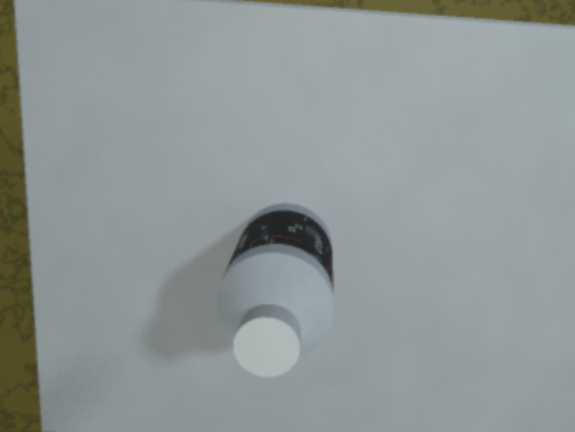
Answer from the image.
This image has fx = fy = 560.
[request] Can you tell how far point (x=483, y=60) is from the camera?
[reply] About 32.9 cm
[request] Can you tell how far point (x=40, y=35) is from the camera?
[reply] About 34.4 cm
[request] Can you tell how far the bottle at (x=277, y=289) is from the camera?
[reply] About 27.2 cm
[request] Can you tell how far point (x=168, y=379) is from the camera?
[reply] About 41.2 cm
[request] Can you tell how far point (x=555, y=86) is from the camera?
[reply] About 33.1 cm
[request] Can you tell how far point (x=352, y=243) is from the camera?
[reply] About 37.1 cm
